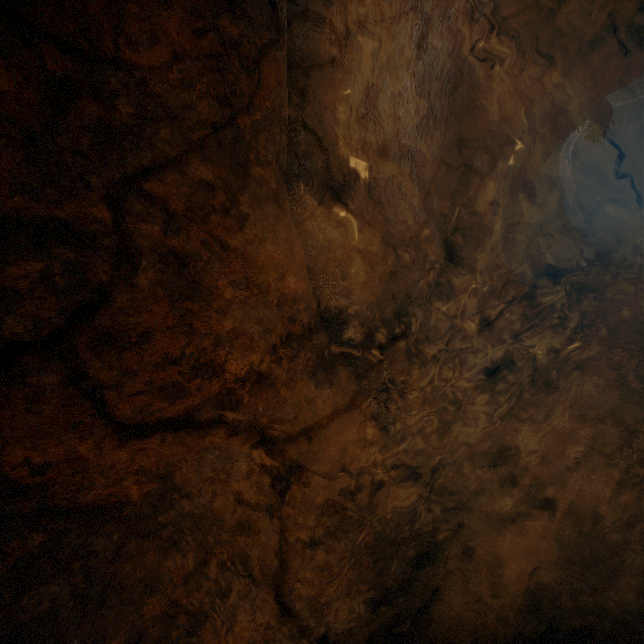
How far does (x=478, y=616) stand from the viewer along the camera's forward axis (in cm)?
192

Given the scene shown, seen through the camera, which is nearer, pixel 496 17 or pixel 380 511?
pixel 380 511

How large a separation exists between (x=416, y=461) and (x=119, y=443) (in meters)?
2.67

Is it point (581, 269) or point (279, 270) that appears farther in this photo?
point (581, 269)

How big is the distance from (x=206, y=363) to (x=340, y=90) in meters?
2.59

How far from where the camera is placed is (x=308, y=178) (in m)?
3.04

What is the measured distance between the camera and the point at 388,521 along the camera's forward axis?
2.38m

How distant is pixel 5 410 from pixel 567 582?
3287 millimetres

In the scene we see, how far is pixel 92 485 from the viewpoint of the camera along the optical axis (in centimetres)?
159

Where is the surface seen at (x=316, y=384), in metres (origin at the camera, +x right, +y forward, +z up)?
(-0.04, 2.54, -0.50)

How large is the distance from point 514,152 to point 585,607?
664 cm

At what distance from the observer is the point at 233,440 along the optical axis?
2092 millimetres

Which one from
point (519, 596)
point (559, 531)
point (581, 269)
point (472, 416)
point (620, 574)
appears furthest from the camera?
point (581, 269)

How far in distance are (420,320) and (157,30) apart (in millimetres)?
3445

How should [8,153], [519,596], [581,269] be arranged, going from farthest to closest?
1. [581,269]
2. [519,596]
3. [8,153]

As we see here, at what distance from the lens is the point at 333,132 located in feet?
9.38

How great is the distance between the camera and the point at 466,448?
3.24 metres

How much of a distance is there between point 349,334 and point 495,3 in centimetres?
428

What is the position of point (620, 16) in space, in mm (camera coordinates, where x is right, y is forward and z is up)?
(3970, 4285, 4064)

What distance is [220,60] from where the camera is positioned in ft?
6.17

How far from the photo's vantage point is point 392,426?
133 inches

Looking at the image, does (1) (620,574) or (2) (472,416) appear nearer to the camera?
(1) (620,574)

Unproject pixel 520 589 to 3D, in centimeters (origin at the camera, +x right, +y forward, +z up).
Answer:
(125, 202, -168)
